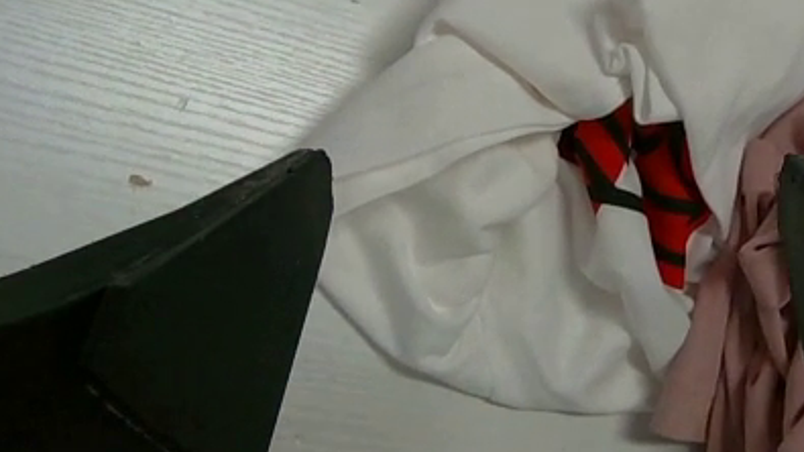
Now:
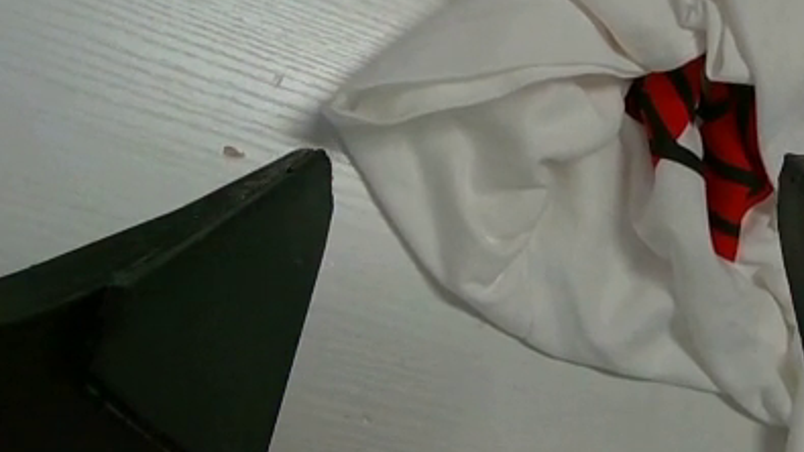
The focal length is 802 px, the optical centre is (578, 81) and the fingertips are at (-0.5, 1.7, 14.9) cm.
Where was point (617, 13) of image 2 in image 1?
[541, 69]
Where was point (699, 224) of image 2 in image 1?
[644, 261]
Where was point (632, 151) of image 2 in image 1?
[571, 196]
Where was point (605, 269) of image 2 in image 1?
[559, 316]
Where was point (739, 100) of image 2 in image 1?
[671, 133]
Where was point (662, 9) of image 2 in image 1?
[585, 60]
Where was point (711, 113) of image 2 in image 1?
[645, 146]
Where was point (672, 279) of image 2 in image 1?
[625, 316]
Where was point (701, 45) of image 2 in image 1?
[627, 90]
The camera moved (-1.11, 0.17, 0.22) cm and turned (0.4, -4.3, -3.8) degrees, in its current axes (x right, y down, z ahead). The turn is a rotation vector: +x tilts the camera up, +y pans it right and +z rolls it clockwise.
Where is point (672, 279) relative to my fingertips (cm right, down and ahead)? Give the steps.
Same point in image 1: (625, 316)
Lens distortion: too large to triangulate
Depth by eye ≈ 33.1 cm
Right of the camera = (x - centre x) · depth / focal length = (672 - 578) · 33.1 / 802 = 3.9 cm
Down from the camera = (y - centre y) · depth / focal length = (279 - 81) · 33.1 / 802 = 8.2 cm
From the fingertips = (right, down, depth) - fingertips = (3.9, 8.2, 33.1) - (-0.5, 1.7, 14.9) = (4.4, 6.5, 18.2) cm
Between the fingers? no
